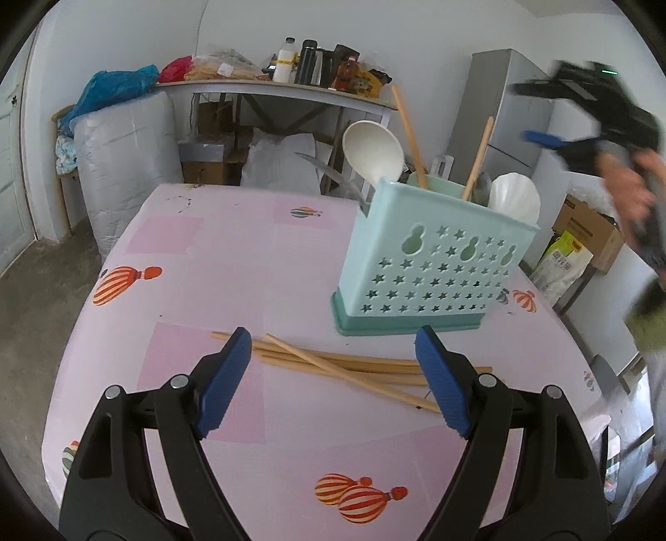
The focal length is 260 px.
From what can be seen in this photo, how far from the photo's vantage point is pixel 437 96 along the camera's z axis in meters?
1.771

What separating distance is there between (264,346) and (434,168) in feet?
7.798

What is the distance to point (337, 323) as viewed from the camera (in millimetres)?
231

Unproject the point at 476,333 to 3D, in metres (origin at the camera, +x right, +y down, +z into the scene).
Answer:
(0.168, 0.081, 0.262)

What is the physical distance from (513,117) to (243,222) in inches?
81.57

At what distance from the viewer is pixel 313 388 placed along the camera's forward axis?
176 millimetres

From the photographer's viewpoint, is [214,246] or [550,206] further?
[550,206]

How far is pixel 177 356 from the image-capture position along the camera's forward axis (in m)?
0.163

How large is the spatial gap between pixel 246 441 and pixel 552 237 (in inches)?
71.90

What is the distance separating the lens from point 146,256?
238mm

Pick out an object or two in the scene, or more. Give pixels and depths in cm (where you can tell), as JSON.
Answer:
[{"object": "white spoon", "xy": [514, 200], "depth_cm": 19.2}, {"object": "wooden-handled spoon", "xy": [477, 160]}, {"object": "mint-green utensil caddy", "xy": [433, 266], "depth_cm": 20.1}, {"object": "white side table", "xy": [275, 88], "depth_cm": 79.8}, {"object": "pink table", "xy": [250, 258], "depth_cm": 28.4}, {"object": "fridge", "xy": [500, 117], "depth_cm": 134.7}]

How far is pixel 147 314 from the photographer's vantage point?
0.182 metres

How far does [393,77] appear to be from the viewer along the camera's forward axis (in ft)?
5.530

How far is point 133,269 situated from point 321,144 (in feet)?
4.800

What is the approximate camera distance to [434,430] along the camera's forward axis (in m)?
0.159

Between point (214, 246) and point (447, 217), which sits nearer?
point (447, 217)

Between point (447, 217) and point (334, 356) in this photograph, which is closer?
point (447, 217)

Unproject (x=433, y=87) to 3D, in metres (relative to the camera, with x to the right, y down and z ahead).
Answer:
(0.870, -1.560, 1.723)
